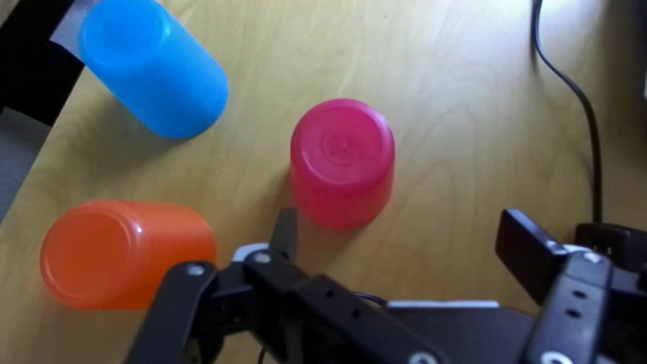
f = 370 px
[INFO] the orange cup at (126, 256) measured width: 5.9 cm
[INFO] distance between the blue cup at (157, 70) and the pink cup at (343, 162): 12.8 cm
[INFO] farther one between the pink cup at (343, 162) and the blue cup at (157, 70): The blue cup
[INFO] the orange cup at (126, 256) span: 10.2 cm
